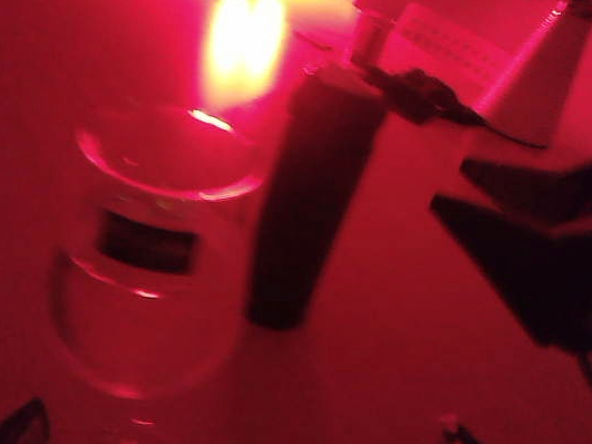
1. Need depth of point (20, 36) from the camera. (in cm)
The camera is 75.2 cm from point (20, 36).
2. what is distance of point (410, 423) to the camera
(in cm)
38.1 cm, roughly.
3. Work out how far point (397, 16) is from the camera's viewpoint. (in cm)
That's 155.8 cm.
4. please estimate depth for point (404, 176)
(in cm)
Maybe 70.5 cm.
